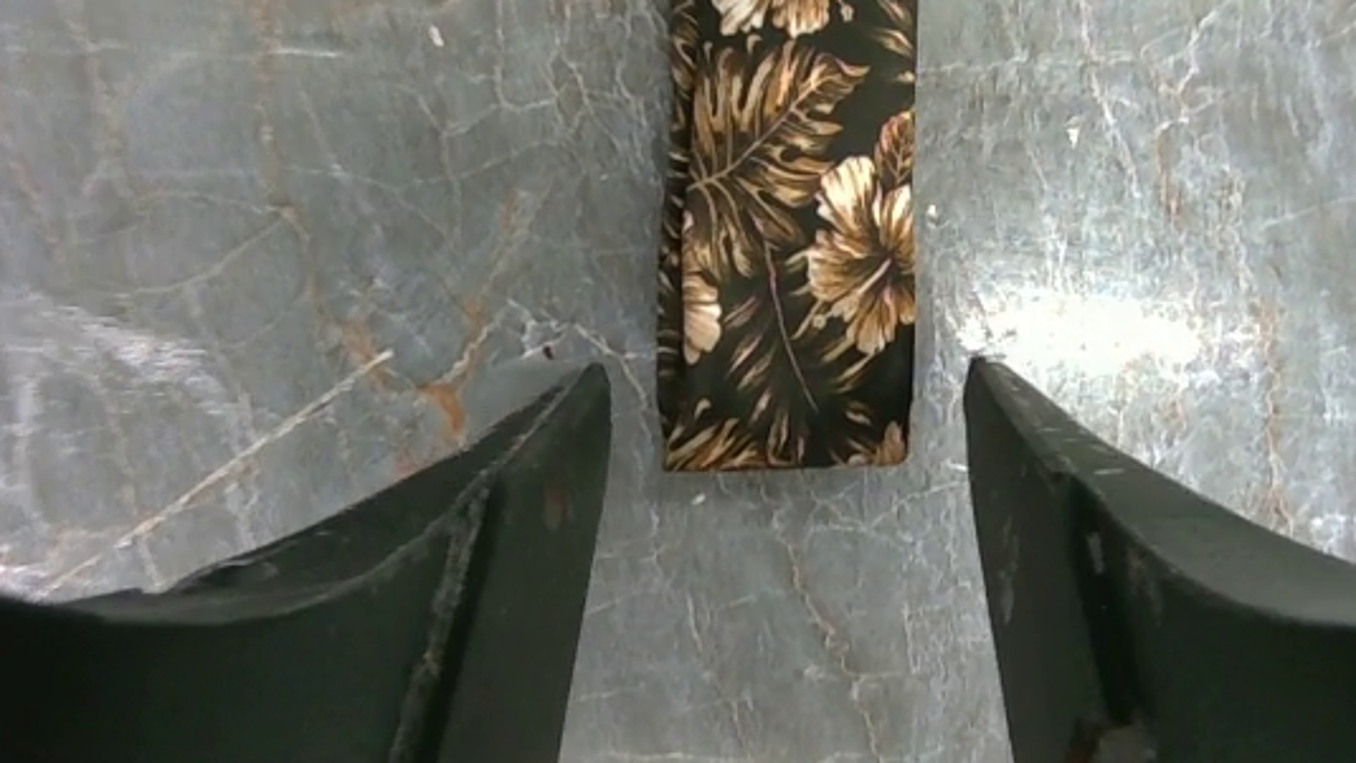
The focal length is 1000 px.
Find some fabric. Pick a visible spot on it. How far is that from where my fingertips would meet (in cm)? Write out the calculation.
Where the fingertips would meet: at (786, 389), depth ≈ 14.9 cm
Fabric: at (786, 247), depth ≈ 14.9 cm
Ahead = object depth - fingertip depth = 14.9 - 14.9 = 0.0 cm
Right of the fingertips ≈ 0.0 cm
Down from the fingertips ≈ -2.1 cm
Total distance = √(ahead² + right² + down²) = √(0.0² + 0.0² + (-2.1)²) = 2.1 cm
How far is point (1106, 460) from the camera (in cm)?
10.4
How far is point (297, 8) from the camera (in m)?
0.15
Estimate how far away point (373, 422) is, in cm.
16.7
